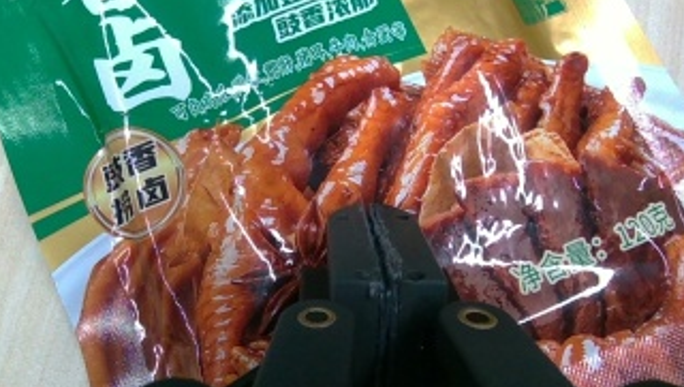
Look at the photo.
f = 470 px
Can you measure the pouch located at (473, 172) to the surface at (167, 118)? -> ~7.3cm.
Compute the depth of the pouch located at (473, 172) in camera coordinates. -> ~11.0cm.
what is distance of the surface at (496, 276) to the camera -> ~10.6cm.
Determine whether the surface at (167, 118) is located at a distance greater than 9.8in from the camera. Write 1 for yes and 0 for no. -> 0
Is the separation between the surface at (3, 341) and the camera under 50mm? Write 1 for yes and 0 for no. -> 0
